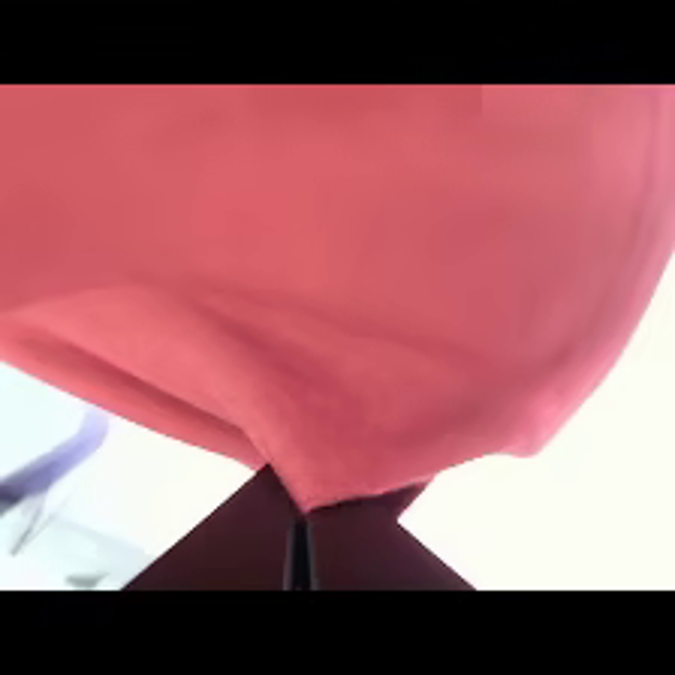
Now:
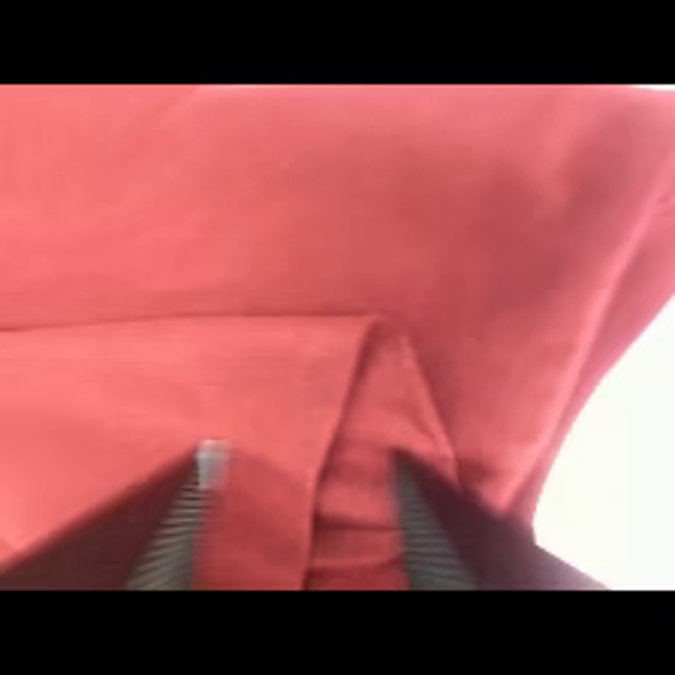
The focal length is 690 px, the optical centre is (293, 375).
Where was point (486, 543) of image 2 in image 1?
on the gripper
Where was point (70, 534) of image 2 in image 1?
on the gripper
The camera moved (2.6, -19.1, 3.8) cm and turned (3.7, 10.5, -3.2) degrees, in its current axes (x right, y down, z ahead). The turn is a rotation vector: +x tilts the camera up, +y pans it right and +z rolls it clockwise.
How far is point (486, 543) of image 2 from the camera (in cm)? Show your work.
In image 1: it moves with the camera, so can't triangulate
Estimated depth ≈ 13.7 cm
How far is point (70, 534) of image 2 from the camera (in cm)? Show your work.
In image 1: it moves with the camera, so can't triangulate
Estimated depth ≈ 13.8 cm
